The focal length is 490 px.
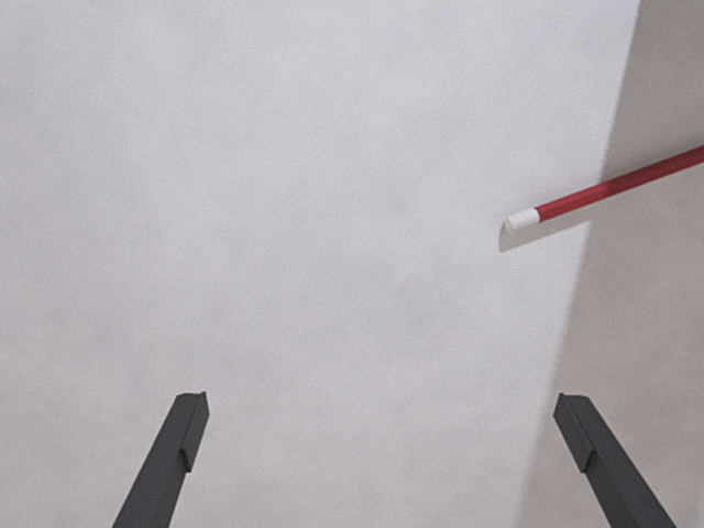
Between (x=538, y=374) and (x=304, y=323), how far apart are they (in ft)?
0.406

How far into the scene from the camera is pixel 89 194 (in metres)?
0.200

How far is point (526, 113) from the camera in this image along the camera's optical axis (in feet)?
0.684

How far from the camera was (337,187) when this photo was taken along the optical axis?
0.210 metres

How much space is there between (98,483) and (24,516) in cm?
4.2

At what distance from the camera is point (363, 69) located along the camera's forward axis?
0.642 feet

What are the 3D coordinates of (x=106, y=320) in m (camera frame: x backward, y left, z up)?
(-0.218, 0.109, -0.025)

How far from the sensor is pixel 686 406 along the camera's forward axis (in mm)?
270

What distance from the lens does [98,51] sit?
18.4 centimetres

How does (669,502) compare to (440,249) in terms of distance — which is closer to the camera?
(440,249)

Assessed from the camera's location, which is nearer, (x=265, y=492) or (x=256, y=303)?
(x=256, y=303)

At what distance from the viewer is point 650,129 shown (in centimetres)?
21.7

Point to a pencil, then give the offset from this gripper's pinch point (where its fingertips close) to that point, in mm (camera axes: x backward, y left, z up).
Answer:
(604,190), offset (-70, -102, 73)

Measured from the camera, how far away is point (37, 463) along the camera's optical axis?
9.36 inches

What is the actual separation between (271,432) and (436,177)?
5.83 inches

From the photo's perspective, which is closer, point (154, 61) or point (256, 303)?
point (154, 61)

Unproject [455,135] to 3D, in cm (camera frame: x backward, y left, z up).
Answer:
(-20.8, -4.4, 5.4)

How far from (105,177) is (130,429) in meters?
0.121
